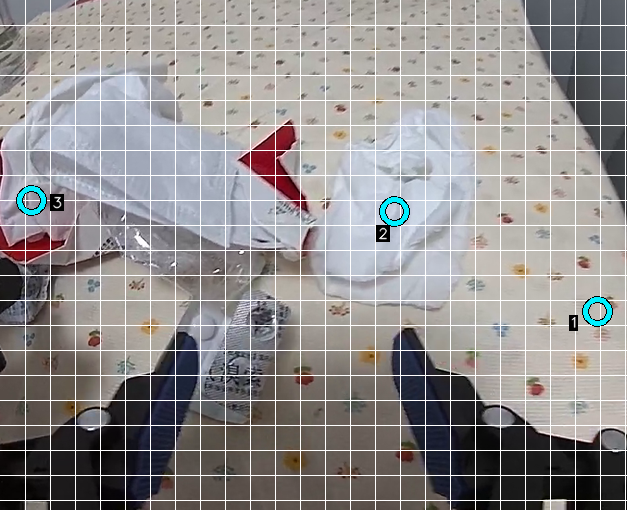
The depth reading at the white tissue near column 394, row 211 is 17.5cm.
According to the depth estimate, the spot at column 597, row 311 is 15.9cm from the camera.
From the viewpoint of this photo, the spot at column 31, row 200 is 15.3cm away.
